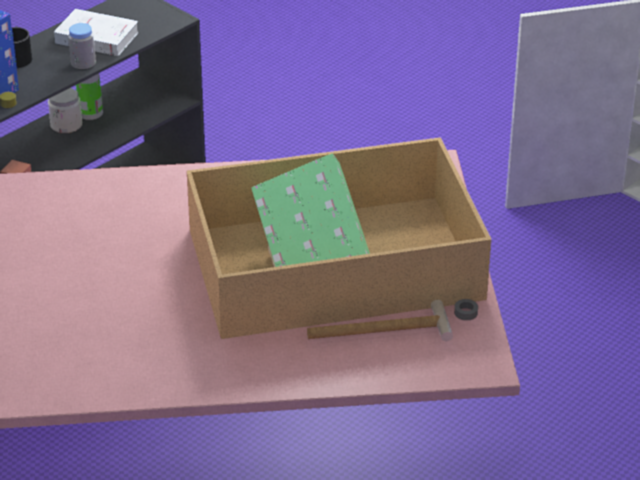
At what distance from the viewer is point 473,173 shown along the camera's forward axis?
226.88 inches

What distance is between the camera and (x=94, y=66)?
4.78 meters

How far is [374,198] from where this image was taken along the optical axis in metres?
4.31

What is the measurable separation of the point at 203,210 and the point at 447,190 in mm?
566

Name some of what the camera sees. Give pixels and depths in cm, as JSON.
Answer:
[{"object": "box", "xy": [310, 214], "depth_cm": 403.0}, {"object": "hammer", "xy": [388, 325], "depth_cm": 395.0}]

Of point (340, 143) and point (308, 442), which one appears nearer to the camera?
point (308, 442)

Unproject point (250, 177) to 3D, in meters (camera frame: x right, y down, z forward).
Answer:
(-0.159, -0.143, 4.191)

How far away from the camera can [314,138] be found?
5.92m

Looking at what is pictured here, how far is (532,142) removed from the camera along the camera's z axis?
17.975 ft

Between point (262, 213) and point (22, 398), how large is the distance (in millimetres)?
683

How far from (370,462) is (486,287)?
34.79 inches

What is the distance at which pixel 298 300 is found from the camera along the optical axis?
154.69 inches

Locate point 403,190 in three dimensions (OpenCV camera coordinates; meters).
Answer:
(0.197, -0.117, 4.315)

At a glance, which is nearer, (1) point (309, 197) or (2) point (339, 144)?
(1) point (309, 197)

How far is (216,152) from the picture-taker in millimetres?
5852

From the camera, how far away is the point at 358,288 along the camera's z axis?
3.95m

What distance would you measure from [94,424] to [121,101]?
91.9cm

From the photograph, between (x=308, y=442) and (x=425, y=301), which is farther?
(x=308, y=442)
